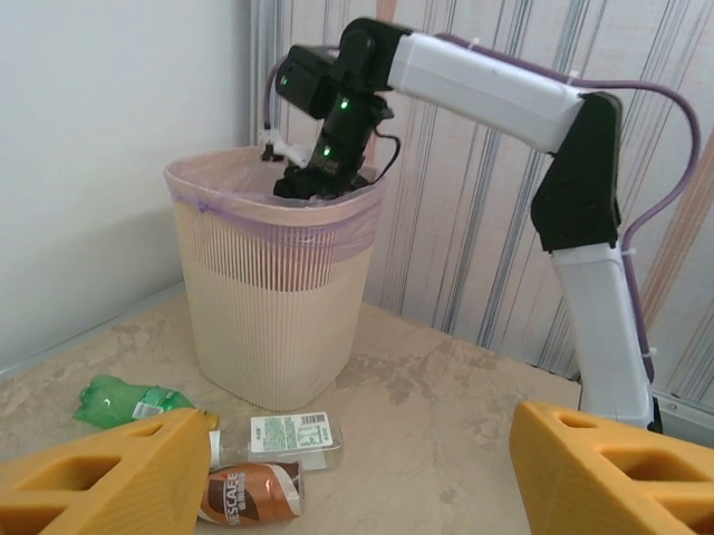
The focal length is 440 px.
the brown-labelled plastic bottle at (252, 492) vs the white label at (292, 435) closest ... brown-labelled plastic bottle
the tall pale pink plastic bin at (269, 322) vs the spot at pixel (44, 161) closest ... tall pale pink plastic bin at (269, 322)
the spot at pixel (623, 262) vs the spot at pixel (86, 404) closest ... spot at pixel (623, 262)
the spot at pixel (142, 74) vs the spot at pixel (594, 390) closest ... spot at pixel (594, 390)
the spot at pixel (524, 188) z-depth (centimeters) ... 71.8
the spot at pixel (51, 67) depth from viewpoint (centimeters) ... 61.5
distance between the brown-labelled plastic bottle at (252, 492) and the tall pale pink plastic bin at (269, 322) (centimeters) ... 17.8
